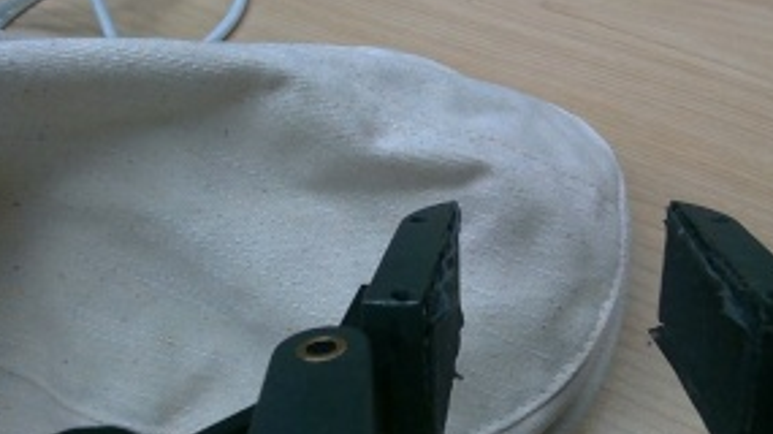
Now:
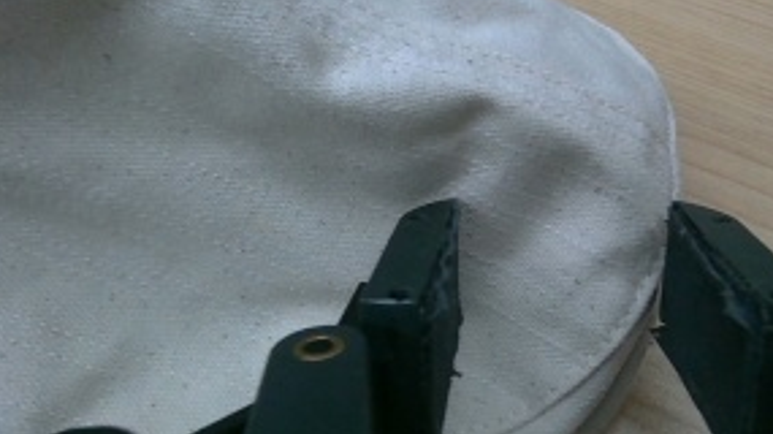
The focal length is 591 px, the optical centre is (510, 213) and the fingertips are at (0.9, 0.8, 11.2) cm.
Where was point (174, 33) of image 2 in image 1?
[275, 118]
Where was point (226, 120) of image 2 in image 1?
[296, 180]
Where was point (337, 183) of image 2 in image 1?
[370, 231]
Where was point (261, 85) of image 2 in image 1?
[329, 152]
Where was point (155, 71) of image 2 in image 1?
[255, 143]
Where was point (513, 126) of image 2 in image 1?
[503, 185]
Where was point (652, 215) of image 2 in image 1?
[603, 255]
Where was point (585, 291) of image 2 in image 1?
[562, 313]
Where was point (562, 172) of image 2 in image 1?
[541, 221]
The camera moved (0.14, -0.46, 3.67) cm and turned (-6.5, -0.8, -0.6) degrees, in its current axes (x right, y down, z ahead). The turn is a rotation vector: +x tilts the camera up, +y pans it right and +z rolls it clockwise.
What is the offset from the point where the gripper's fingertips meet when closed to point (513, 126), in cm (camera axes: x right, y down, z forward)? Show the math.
Same point in image 1: (503, 185)
Lens distortion: small
Corrected for the turn = (503, 185) rotated by (6.5, 0.8, 0.6) degrees = (512, 117)
Disparity in y = 117 − 126 = -9 px, too small to triangulate
Estimated depth ≈ 10.9 cm
Right of the camera = (x − centre x) × depth ÷ focal length = (513 − 510) × 10.9 ÷ 591 = 0.1 cm
Down from the camera = (y − centre y) × depth ÷ focal length = (126 − 213) × 10.9 ÷ 591 = -1.6 cm
Offset = (right, down, depth) − fingertips = (0.1, -1.6, 10.9) − (0.9, 0.8, 11.2) = (-0.8, -2.4, -0.3) cm
Would the fingertips close on that exact spot? no
